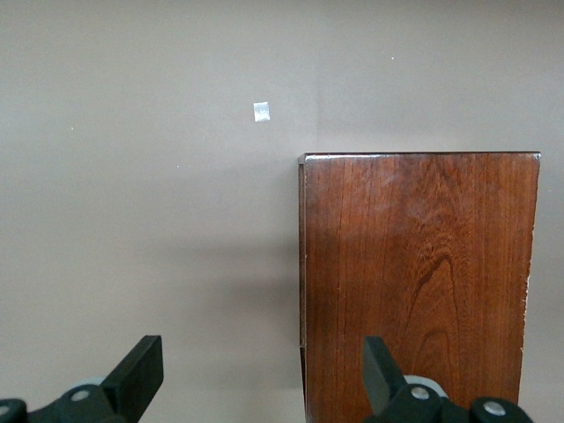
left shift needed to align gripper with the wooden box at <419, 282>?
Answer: nope
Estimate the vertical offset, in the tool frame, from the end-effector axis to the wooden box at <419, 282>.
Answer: 3.3 centimeters down
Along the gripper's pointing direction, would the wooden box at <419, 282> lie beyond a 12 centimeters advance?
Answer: yep
